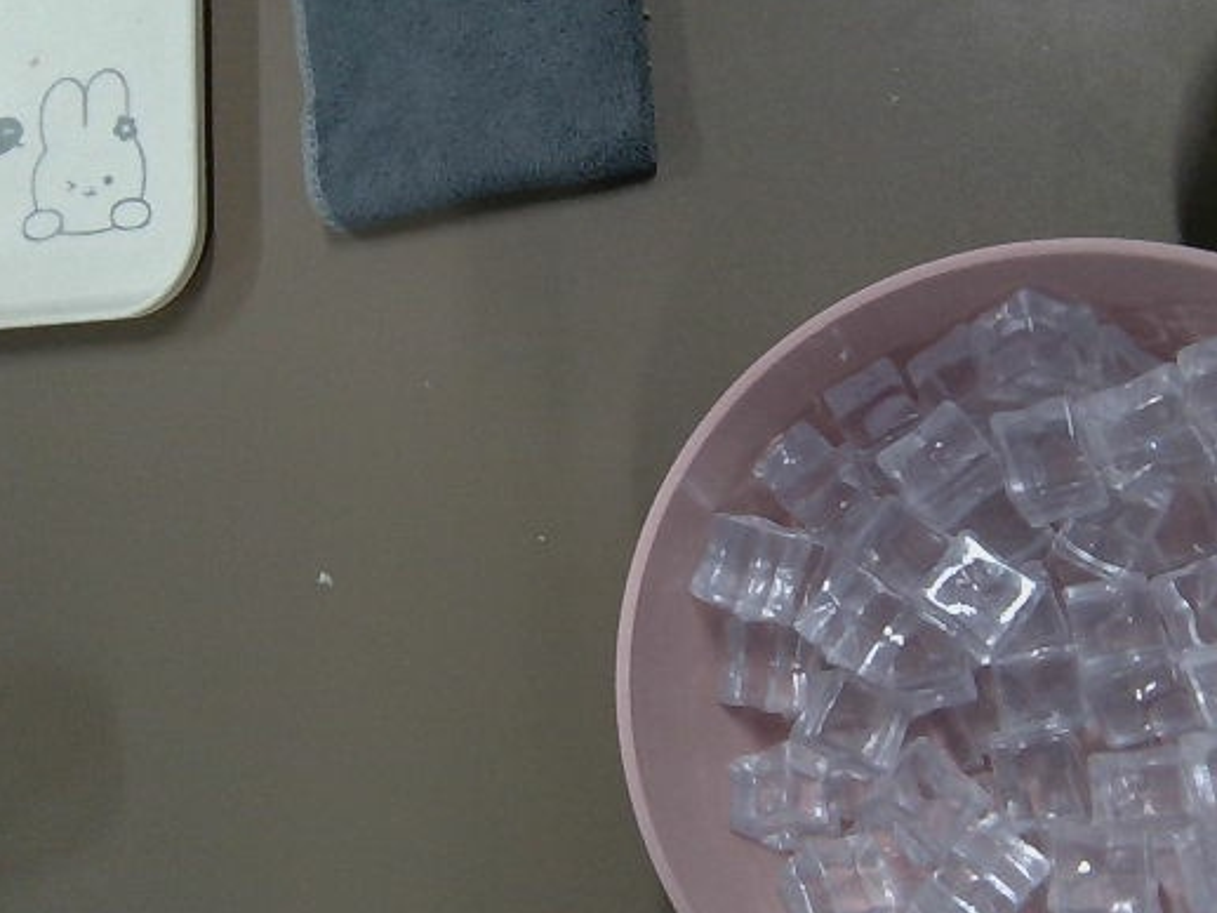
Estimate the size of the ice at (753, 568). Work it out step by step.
Actual size ≈ 2.9 cm
Endpoints: (705, 551), (807, 588)
Size in pixels = √((807 - 705)² + (588 - 551)²) = 109 px
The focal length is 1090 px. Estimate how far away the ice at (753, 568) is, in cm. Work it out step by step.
Distance = focal length × actual size / size in pixels = 1090 × 2.9 / 109 = 29.0 cm
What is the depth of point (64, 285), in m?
0.42
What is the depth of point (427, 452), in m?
0.38
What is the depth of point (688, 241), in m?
0.36
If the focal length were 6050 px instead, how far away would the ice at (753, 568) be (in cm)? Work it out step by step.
Distance = focal length × actual size / size in pixels = 6050 × 2.9 / 109 = 161.0 cm
